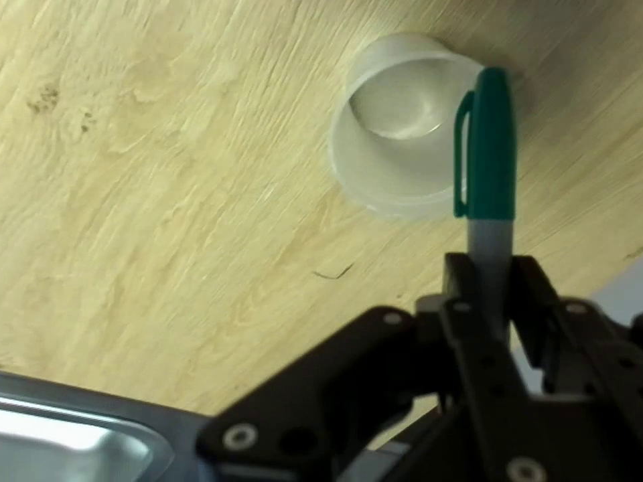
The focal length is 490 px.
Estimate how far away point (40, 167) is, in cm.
35.6
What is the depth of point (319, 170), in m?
0.389
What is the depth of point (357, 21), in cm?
32.1
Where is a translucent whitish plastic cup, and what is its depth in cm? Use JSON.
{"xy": [410, 79], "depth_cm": 35.1}
